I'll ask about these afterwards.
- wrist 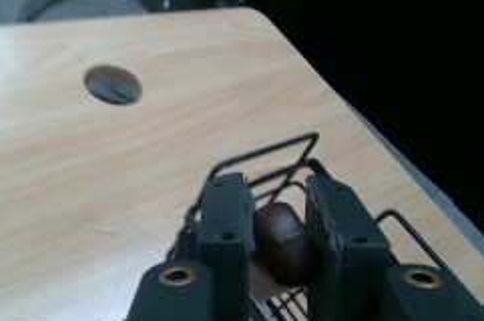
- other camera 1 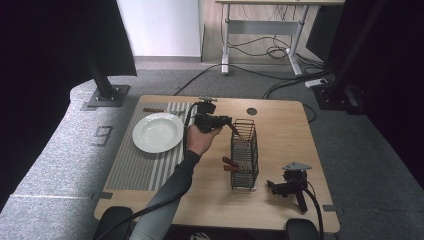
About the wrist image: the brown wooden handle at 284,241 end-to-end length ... 2.0 cm.
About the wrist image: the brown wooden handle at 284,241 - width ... 1.2 cm.
